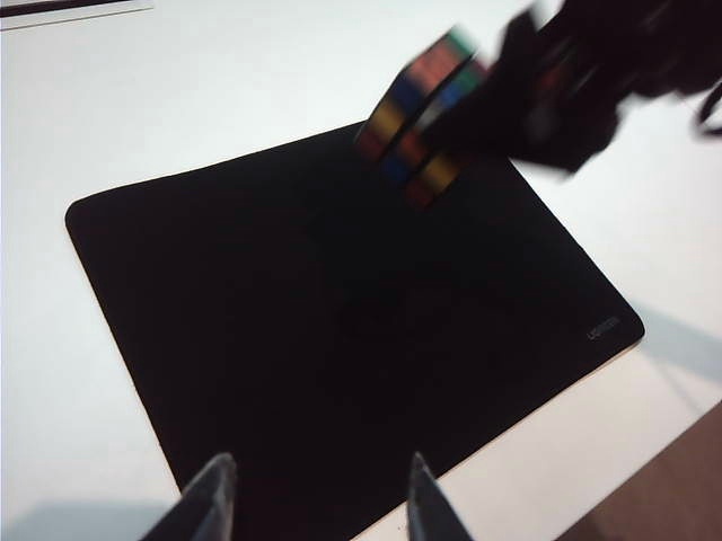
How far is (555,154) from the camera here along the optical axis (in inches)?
8.64

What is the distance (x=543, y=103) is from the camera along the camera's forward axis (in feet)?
0.689

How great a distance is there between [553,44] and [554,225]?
0.920 feet

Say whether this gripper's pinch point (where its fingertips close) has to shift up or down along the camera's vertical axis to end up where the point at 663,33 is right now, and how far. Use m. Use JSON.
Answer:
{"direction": "up", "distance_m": 0.129}

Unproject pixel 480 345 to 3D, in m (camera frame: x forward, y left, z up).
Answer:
(0.387, -0.083, -0.056)

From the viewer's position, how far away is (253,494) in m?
0.306

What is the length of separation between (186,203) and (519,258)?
0.897ft

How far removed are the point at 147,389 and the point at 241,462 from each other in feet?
0.247

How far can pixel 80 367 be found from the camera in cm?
32.2

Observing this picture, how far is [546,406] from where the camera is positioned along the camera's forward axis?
0.378m

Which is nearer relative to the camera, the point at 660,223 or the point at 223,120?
the point at 223,120

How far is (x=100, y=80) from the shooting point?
434mm

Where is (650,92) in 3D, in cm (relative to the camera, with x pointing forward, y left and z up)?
(22.3, -12.1, 7.8)

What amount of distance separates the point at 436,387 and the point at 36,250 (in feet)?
0.954

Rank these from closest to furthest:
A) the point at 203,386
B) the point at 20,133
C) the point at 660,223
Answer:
the point at 203,386, the point at 20,133, the point at 660,223

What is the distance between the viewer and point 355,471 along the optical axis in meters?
0.324

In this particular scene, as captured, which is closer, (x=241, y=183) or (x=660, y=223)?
(x=241, y=183)

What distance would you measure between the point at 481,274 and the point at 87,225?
298mm

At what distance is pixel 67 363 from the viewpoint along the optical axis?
32.1cm

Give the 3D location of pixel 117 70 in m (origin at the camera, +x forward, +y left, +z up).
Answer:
(0.443, 0.218, 0.174)

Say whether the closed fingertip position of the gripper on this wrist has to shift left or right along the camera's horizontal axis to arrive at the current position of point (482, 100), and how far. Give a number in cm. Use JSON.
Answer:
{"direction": "right", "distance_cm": 6.1}

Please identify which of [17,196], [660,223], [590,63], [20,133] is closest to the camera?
[590,63]

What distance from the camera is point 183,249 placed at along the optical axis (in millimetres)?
373

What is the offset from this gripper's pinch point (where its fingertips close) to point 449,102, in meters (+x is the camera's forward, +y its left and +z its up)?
(0.164, -0.049, 0.124)

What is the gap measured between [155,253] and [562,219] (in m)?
0.348

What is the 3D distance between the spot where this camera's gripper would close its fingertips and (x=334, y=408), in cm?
25.2

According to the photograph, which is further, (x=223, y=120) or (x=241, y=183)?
(x=223, y=120)
